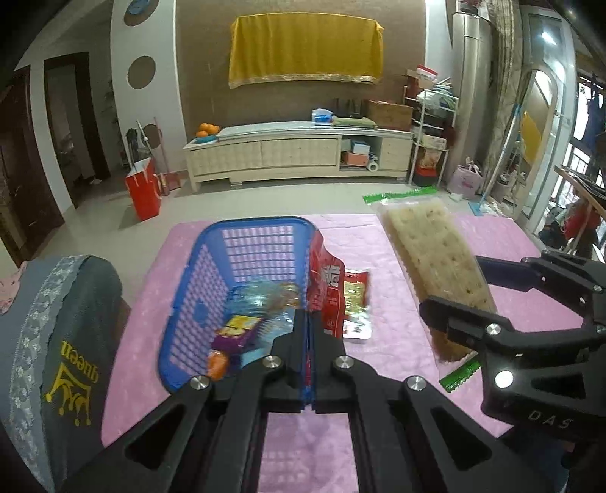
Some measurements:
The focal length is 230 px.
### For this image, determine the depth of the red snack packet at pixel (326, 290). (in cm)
15.0 centimetres.

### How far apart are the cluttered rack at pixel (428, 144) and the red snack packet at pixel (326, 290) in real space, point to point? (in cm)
184.5 centimetres.

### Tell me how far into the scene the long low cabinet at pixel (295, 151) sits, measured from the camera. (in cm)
154.5 centimetres.

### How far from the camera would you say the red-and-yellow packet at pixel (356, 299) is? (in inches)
15.4 inches.

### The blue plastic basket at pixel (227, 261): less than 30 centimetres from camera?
No.

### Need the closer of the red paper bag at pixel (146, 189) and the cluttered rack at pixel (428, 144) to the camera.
The red paper bag.

